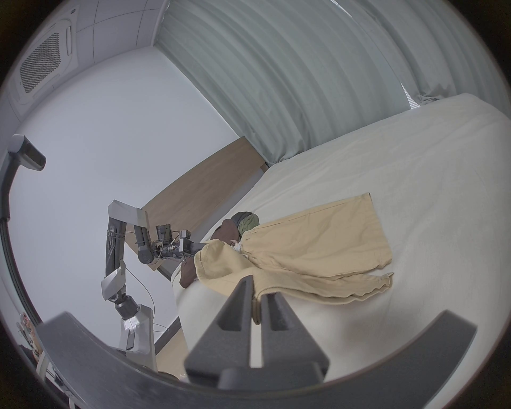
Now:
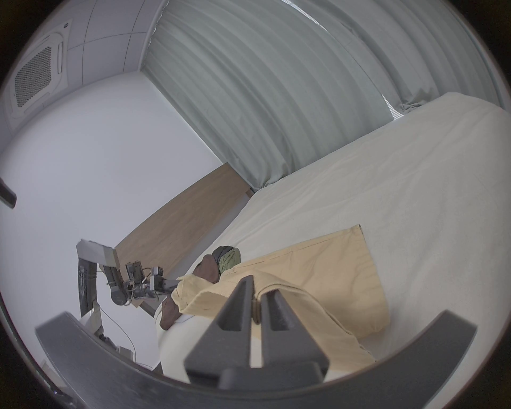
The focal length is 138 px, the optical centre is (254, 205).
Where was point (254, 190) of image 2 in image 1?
[268, 165]
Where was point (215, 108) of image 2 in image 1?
[233, 82]
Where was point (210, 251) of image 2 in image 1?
[229, 216]
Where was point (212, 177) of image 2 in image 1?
[229, 150]
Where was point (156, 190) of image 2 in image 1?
[175, 161]
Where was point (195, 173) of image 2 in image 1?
[212, 145]
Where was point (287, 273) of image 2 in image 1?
[305, 229]
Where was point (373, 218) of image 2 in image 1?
[380, 188]
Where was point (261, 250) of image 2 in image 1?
[279, 214]
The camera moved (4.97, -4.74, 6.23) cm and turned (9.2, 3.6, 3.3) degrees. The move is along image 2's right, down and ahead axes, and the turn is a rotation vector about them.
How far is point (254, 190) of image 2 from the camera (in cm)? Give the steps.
Match in image 1: (268, 165)
Lens distortion: small
Without the rotation = (268, 165) rotated by (-9.2, -3.6, -3.3) degrees = (257, 188)
Disparity in x = 257 - 254 = 3 px, too small to triangulate
Estimated depth ~ 155.4 cm
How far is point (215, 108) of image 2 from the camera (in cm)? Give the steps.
Match in image 1: (233, 82)
Lens distortion: too large to triangulate
Estimated depth ~ 115.2 cm
